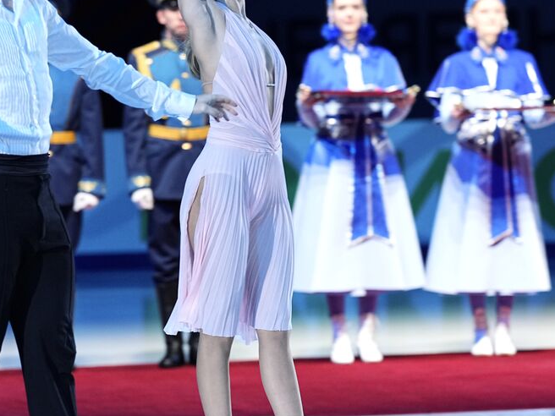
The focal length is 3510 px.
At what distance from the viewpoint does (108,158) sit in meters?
27.3

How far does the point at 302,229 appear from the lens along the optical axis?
1768 centimetres

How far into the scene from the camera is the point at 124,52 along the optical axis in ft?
98.2

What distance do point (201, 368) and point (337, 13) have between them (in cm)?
688

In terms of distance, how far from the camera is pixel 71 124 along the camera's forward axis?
17.3 meters

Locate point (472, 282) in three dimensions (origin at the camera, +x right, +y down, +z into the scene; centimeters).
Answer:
(98, 38, 1773)

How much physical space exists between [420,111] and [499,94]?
12.8 metres

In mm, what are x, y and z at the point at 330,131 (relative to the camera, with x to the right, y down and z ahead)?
(264, -383, 17553)

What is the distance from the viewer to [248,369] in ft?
56.2

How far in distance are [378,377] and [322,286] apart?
136 cm

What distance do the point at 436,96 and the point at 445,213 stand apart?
67 cm

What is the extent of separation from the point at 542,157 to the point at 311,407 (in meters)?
12.8

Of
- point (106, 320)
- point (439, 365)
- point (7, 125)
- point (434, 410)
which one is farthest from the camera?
point (106, 320)

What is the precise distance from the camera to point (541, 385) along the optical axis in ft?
51.0

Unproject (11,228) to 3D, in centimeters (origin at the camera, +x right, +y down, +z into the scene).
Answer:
(-70, 5, 922)

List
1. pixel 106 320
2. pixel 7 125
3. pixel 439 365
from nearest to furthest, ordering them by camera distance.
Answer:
1. pixel 7 125
2. pixel 439 365
3. pixel 106 320

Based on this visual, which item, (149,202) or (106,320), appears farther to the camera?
(106,320)

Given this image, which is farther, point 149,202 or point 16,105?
point 149,202

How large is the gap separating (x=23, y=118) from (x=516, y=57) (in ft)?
28.5

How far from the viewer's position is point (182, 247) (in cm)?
1078

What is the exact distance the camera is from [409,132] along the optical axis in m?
26.9

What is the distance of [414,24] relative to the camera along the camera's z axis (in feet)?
95.4
